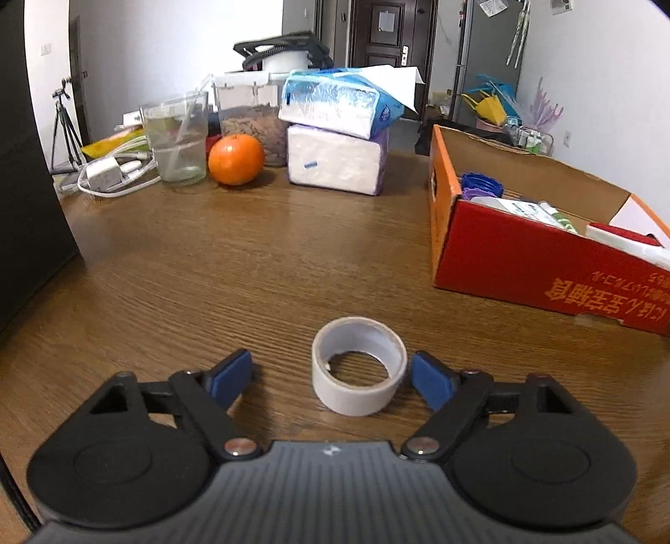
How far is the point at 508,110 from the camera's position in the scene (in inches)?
71.98

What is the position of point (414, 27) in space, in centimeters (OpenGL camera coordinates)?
(112.0, 346.7, -317.7)

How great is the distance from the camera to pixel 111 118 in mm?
2664

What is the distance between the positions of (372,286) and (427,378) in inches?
3.98

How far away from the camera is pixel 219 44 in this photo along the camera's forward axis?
2008 millimetres

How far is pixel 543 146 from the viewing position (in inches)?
57.70

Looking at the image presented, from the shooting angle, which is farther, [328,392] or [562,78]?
[562,78]

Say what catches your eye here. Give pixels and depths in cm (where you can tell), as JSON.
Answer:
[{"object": "red cardboard box", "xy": [528, 268], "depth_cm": 18.3}, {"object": "clear cup", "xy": [178, 138]}, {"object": "wooden worktop", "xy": [235, 268], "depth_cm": 22.6}]

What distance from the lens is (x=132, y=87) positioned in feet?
7.773

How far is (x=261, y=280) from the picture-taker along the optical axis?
21.6cm

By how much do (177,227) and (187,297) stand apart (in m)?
0.102

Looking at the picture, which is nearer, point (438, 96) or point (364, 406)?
point (364, 406)

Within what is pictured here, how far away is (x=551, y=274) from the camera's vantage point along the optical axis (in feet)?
0.592

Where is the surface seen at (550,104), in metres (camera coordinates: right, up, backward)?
(1.430, 1.148, -1.451)

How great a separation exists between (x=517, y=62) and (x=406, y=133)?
1660mm

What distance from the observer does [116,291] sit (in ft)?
0.653

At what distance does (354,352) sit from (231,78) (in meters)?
0.339

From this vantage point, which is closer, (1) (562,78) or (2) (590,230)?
(2) (590,230)
